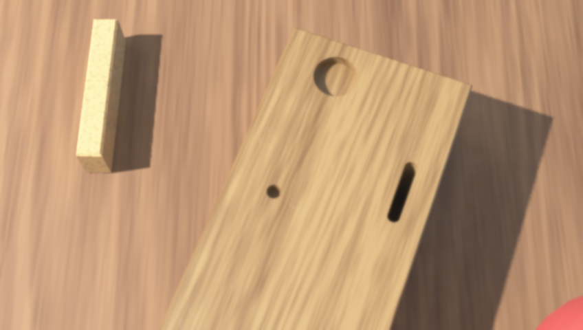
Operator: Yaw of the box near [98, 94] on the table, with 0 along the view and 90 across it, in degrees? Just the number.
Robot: 2
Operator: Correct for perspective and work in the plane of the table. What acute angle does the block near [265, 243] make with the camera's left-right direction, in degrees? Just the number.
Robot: 69
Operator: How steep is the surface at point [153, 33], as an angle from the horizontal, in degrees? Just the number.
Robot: 0
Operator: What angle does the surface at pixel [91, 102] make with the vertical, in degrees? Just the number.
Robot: 90
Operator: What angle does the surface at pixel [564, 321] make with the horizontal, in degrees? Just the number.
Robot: 63
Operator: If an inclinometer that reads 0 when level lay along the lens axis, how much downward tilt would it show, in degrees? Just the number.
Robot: 67
